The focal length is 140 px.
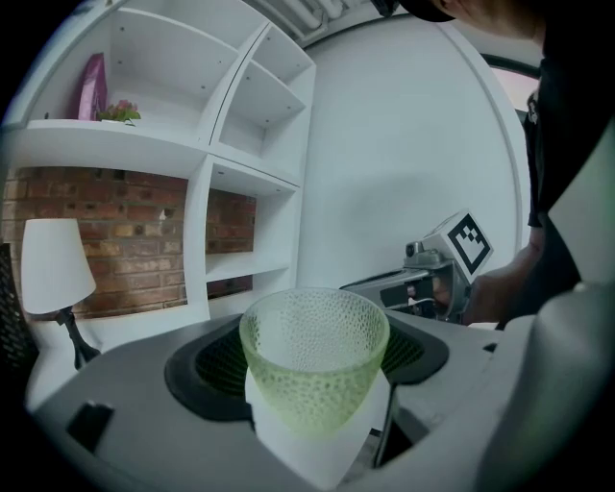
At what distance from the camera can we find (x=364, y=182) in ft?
1.72

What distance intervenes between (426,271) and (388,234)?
1.305ft

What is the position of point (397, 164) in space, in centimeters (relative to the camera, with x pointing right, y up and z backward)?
(32.5, 29.4, -44.8)

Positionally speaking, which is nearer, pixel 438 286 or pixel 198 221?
pixel 438 286

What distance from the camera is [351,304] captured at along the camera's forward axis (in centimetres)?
10.4

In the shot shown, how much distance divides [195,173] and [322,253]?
0.54 meters

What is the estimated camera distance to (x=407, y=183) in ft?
1.43

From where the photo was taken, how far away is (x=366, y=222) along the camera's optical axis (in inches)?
20.79

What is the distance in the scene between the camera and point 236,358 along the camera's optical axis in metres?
0.08

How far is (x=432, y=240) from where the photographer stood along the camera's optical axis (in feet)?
0.46

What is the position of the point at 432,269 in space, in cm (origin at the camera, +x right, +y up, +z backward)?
(13.0, -2.7, -12.4)

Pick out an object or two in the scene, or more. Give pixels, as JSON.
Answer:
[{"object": "pale green dimpled glass cup", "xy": [314, 357]}]

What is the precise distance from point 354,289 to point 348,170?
55.2cm

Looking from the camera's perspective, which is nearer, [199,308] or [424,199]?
[199,308]

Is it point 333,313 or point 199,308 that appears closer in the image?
point 333,313

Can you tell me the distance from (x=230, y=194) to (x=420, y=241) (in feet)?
2.15

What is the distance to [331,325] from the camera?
0.11 meters

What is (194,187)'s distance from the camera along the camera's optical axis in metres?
0.27
